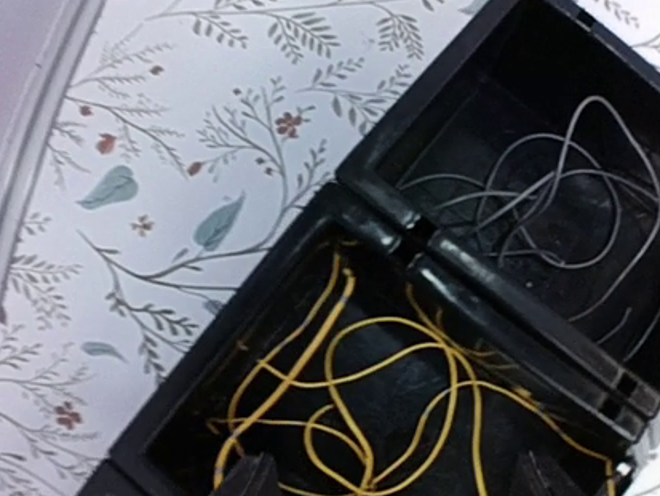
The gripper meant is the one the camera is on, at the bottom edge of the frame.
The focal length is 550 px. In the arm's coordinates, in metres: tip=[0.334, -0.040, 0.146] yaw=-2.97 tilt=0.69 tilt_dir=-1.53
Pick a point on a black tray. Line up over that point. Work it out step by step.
Black tray: pixel (512, 80)
Going straight down, the gripper lands at: (361, 399)
Error right in the picture: about 0.073 m
Error up in the picture: about 0.151 m
Picture right, in the arm's axes = (cos(yaw), sin(yaw)) = (cos(-2.97), sin(-2.97)) = (-0.985, -0.171)
Picture up, in the arm's axes = (-sin(yaw), cos(yaw)) = (0.171, -0.985)
Move = error right * picture right + error up * picture up = 0.073 * (-0.985, -0.171) + 0.151 * (0.171, -0.985) = (-0.046, -0.161) m
Target = tip + move = (0.334, -0.040) + (-0.046, -0.161) = (0.288, -0.201) m
Distance to move = sqrt((-0.046)^2 + (-0.161)^2) = 0.167 m
Lined up already (within 0.02 m)? 0.167 >= 0.02, so no
